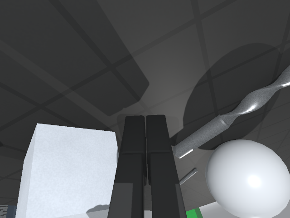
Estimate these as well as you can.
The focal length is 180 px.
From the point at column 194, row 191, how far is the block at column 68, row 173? That's roughly 34.8cm.
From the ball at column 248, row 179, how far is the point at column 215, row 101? That's roughly 6.9cm.
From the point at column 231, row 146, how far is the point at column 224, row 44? That's roughly 10.7cm.
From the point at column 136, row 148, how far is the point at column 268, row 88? That's roughly 8.4cm.
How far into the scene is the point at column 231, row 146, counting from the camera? Roughly 15.7cm from the viewpoint.
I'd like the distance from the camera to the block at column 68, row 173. 8.1cm or so.
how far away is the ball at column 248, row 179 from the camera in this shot About 13.4cm.
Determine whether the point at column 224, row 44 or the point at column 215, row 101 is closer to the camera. The point at column 224, row 44 is closer.
